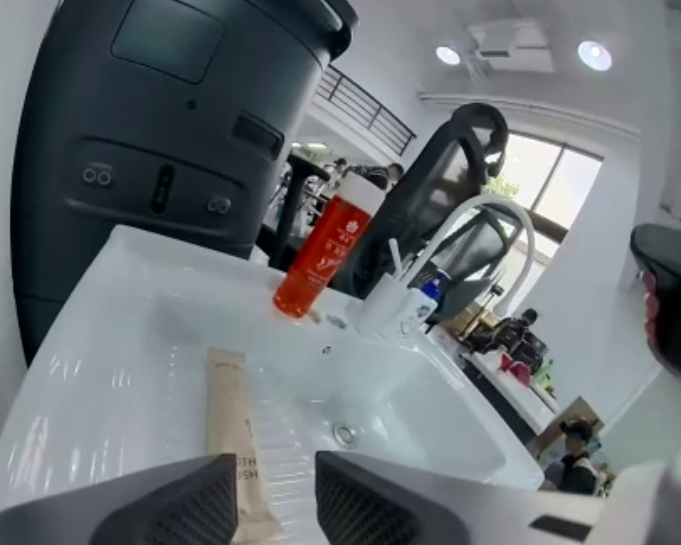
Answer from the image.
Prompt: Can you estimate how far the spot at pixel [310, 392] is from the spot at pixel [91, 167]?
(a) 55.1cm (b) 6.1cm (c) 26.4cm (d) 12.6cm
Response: a

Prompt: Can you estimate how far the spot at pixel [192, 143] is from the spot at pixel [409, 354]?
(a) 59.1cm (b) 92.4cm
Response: a

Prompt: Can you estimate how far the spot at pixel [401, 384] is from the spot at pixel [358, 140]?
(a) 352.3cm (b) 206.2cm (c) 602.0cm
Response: c

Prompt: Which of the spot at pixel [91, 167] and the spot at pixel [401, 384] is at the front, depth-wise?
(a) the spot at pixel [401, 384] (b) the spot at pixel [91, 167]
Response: b

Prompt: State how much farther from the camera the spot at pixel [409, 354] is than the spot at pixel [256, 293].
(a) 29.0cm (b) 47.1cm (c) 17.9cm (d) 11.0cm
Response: c

